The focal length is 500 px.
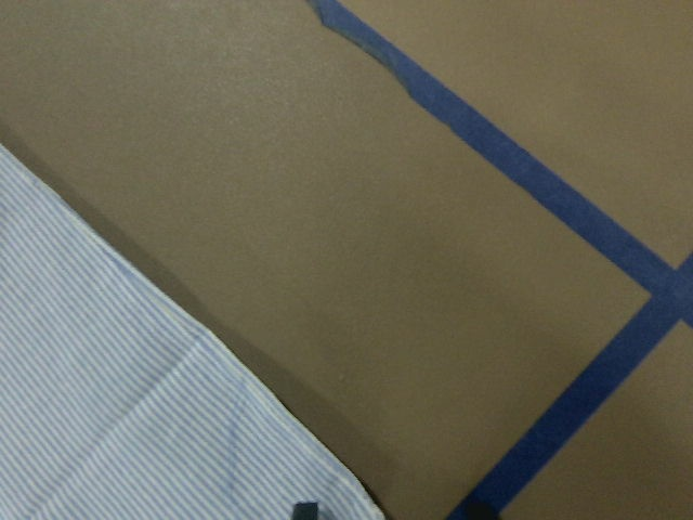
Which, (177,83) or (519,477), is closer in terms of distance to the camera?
(519,477)

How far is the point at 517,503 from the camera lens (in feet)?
0.487

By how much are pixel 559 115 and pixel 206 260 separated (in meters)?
0.126

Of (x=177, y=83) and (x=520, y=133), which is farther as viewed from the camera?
(x=177, y=83)

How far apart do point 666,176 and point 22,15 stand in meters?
0.242

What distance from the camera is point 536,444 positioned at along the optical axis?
0.150 m

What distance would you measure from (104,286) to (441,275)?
0.116 meters

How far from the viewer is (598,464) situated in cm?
14.6

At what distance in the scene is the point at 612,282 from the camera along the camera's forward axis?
0.497ft

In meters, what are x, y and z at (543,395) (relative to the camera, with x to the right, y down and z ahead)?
(0.059, 0.041, 0.151)

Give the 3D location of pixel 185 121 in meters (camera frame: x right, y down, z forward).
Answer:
(-0.058, -0.049, 0.180)

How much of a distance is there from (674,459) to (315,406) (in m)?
0.106

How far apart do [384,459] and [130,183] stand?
130mm

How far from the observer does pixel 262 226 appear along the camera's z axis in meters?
0.171

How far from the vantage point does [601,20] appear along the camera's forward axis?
0.528 feet

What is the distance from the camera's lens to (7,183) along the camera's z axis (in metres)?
0.187

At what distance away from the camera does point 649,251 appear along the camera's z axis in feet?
0.495

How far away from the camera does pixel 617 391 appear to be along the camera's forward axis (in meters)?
0.148

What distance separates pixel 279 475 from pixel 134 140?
0.127m

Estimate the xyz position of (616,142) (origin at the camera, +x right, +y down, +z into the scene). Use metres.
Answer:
(0.084, -0.036, 0.156)
